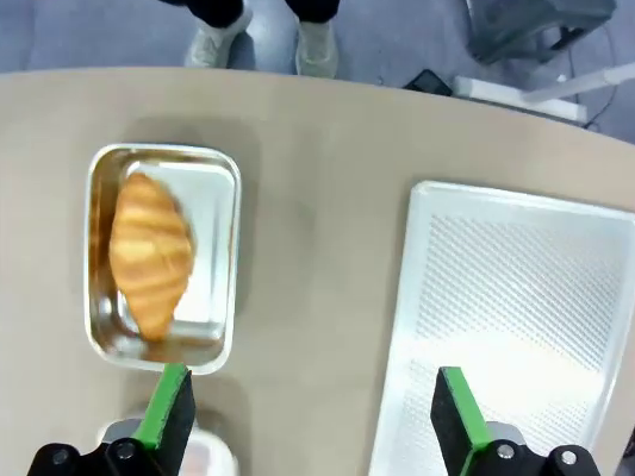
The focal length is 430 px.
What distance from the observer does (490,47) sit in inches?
45.23

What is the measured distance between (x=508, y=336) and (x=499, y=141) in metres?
0.201

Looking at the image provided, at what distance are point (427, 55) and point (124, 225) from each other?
1.172 meters

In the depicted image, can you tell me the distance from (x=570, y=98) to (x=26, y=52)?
1885 millimetres

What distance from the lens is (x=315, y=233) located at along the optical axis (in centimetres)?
38.6

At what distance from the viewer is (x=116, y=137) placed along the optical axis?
359mm

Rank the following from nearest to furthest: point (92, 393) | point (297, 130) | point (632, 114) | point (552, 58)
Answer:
point (297, 130), point (92, 393), point (552, 58), point (632, 114)

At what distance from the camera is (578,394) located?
0.436 metres

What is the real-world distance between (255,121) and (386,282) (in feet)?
0.621

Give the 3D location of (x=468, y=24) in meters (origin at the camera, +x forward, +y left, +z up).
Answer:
(1.224, -0.490, 0.696)

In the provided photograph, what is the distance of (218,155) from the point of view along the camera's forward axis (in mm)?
314

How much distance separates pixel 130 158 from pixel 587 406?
0.585m

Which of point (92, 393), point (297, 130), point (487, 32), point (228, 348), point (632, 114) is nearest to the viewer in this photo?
point (228, 348)

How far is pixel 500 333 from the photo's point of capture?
0.415 m

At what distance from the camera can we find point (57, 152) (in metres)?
0.356

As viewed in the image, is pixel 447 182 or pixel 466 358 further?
pixel 466 358

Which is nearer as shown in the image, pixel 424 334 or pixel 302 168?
pixel 302 168

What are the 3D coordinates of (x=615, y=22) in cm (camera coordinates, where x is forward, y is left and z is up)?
(125.0, -116.9, 85.7)

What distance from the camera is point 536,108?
3.988ft

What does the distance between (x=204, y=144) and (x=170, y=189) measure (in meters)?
0.050

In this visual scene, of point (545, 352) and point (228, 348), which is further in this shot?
point (545, 352)

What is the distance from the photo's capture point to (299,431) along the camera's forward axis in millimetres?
417

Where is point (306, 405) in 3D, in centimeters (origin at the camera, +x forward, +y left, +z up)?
(41.2, 1.1, -16.9)
